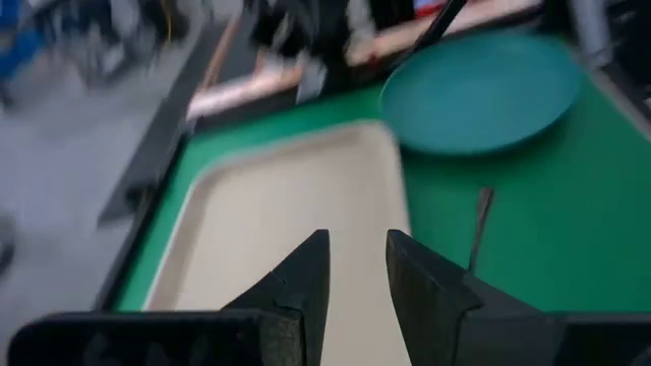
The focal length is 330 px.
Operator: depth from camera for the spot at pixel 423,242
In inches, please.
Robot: Around 15.4 in.
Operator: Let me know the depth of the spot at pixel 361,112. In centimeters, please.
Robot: Around 58.8 cm.
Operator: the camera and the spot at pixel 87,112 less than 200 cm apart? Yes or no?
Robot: No.
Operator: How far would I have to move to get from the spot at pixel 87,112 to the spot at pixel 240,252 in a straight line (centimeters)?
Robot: Around 421.9 cm.
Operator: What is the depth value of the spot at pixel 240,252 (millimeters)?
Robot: Around 477 mm.
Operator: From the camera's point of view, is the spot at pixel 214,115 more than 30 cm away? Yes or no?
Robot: Yes.
